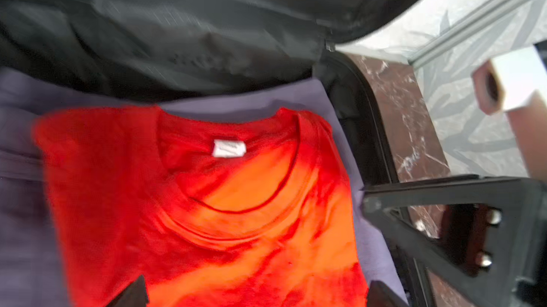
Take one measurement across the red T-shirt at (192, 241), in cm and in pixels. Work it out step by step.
Real size ~ 23.9 cm
Endpoints: (60, 247), (353, 234)
Size in pixels = sqrt((353 - 60)**2 + (247 - 234)**2) = 293 px
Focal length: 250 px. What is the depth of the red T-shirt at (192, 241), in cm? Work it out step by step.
Distance from the camera = focal length * real size / size in pixels = 250 * 23.9 / 293 = 20.4 cm
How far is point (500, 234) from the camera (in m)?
0.12
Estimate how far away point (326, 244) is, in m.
0.25
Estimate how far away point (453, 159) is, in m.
0.61
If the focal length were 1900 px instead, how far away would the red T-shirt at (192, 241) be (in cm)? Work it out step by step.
Distance from the camera = focal length * real size / size in pixels = 1900 * 23.9 / 293 = 155.0 cm
